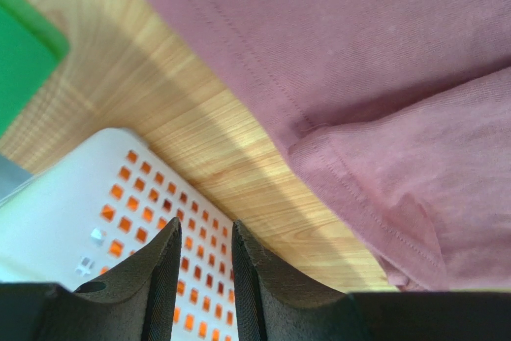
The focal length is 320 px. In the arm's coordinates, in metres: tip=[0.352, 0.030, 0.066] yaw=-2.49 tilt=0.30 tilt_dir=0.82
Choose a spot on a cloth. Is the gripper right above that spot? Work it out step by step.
Cloth: at (372, 80)
Where the gripper would land: (235, 142)
Error right in the image ~ 0.053 m
Error up in the image ~ 0.054 m
Image right, in the arm's axes = (cos(yaw), sin(yaw)) = (cos(-2.49), sin(-2.49)) = (-0.795, -0.606)
Image up, in the arm's axes = (-sin(yaw), cos(yaw)) = (0.606, -0.795)
Move = error right * image right + error up * image up = 0.053 * (-0.795, -0.606) + 0.054 * (0.606, -0.795) = (-0.009, -0.075) m
Target = tip + move = (0.352, 0.030) + (-0.009, -0.075) = (0.343, -0.045) m
Length of the move = sqrt((-0.009)**2 + (-0.075)**2) = 0.076 m
Lined up (within 0.02 m)? 0.076 >= 0.02, so no
